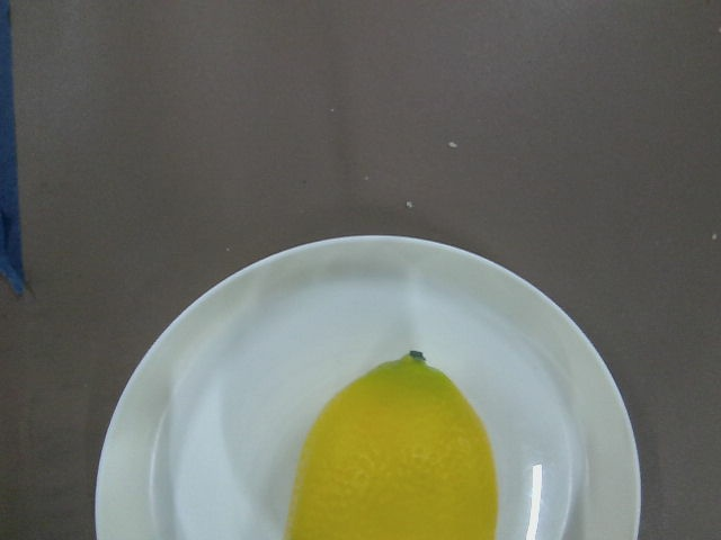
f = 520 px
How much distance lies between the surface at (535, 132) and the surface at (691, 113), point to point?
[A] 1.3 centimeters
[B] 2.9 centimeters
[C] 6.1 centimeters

C

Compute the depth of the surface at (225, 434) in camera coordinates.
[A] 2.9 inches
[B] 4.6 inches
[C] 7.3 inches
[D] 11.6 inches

C

